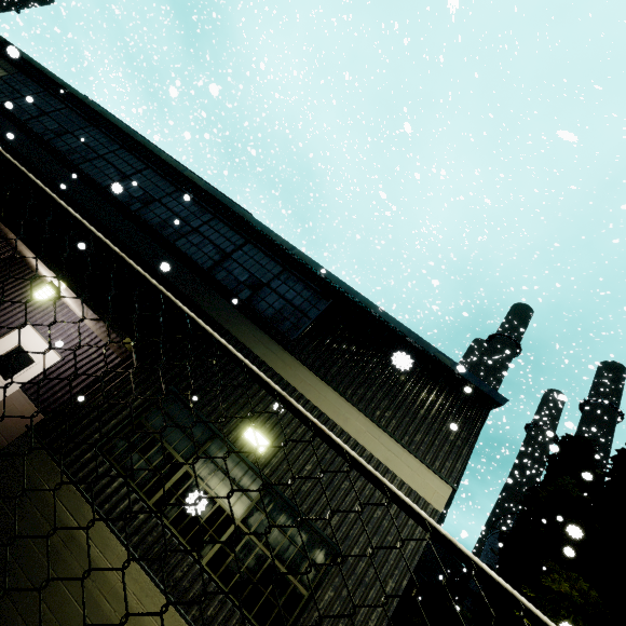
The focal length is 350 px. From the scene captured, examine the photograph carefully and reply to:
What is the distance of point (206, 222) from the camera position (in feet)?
29.1

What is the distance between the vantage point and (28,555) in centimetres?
467

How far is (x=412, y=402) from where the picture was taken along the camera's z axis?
6901 millimetres

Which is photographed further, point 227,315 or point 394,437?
point 227,315

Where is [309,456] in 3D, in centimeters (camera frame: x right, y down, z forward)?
(-7, 250, 601)

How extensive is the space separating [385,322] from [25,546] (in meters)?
7.10

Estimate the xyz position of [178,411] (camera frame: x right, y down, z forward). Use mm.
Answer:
(-2435, 1791, 6181)

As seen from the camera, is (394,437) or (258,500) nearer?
(258,500)

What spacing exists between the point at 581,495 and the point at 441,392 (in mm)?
13354

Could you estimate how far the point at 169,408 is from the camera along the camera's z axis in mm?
6185

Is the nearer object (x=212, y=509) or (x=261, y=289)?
(x=212, y=509)

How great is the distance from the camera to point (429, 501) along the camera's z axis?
594 cm

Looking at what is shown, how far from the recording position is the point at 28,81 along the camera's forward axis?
11000mm

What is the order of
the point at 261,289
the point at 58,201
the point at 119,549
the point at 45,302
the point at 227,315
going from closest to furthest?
the point at 58,201, the point at 119,549, the point at 227,315, the point at 261,289, the point at 45,302

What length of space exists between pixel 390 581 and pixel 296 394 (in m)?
3.19

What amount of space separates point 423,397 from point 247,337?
3.76 m

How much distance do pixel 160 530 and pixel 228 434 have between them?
1639mm

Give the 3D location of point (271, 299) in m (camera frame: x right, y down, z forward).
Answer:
(-0.96, -0.30, 7.87)

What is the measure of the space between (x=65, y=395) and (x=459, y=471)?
8463 mm

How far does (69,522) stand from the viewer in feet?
16.2

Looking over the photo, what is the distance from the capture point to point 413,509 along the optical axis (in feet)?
3.45

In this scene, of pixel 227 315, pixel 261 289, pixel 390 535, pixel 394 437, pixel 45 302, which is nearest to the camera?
pixel 390 535

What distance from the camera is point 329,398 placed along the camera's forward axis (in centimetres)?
665
